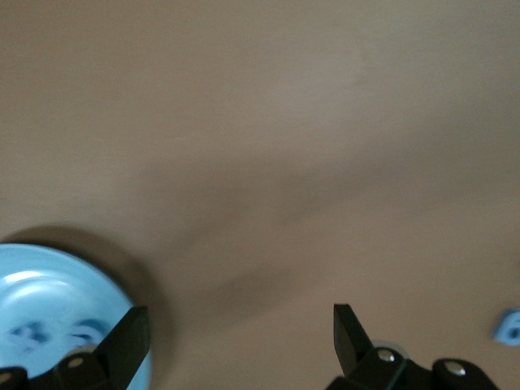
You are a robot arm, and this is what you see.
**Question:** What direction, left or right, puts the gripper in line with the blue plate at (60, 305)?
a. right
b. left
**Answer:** b.

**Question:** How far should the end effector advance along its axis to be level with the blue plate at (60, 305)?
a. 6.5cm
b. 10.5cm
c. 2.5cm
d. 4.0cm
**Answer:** b.

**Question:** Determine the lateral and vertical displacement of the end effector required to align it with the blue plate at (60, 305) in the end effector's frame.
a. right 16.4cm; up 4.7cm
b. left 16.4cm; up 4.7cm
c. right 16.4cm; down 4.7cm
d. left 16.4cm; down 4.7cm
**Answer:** d.

